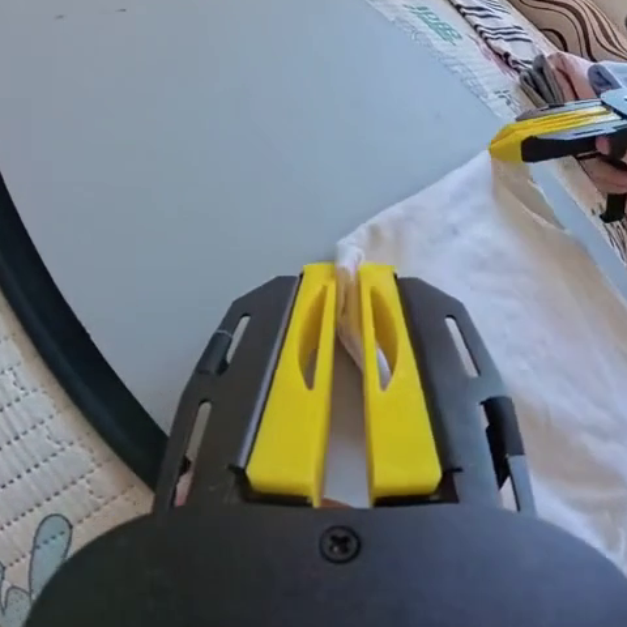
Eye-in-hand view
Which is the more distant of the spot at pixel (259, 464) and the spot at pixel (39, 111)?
The spot at pixel (39, 111)
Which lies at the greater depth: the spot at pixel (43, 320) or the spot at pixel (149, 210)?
The spot at pixel (149, 210)
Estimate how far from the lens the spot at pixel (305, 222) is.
0.219 m
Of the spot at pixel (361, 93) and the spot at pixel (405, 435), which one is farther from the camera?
The spot at pixel (361, 93)
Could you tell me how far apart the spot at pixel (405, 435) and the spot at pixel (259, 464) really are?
0.030 m
